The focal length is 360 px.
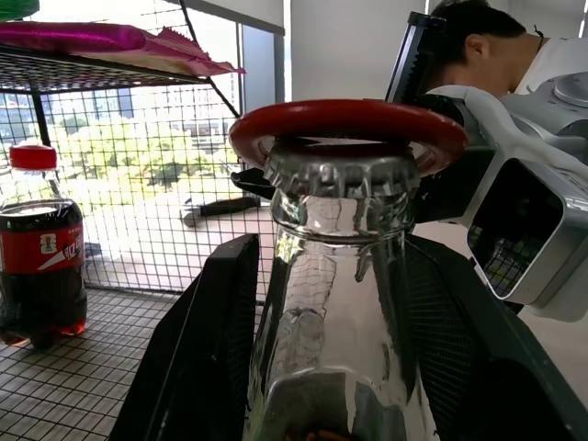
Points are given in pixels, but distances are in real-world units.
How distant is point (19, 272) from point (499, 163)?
31.0 cm

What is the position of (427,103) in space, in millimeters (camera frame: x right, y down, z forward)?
(56, -50, 154)

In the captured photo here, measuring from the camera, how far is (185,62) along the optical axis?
22.3cm

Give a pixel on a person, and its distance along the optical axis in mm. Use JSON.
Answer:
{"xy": [496, 46], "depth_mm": 817}

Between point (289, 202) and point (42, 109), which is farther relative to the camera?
point (42, 109)

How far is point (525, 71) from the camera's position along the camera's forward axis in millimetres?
828

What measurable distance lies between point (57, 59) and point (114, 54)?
0.027 meters

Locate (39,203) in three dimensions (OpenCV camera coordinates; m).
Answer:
(-0.192, -0.013, 0.270)

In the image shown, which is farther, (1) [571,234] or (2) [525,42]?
(2) [525,42]

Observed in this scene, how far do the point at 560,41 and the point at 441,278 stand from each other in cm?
101.1

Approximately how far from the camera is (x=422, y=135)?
6.6 cm

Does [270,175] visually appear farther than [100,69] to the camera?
No

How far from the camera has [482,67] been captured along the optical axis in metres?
0.824

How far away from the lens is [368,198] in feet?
0.233

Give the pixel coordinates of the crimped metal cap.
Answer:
(341, 173)

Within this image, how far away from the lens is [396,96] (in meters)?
0.146

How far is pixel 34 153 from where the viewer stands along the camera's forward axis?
0.265 m

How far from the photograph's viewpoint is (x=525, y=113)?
178mm

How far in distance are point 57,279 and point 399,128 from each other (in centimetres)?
29.8
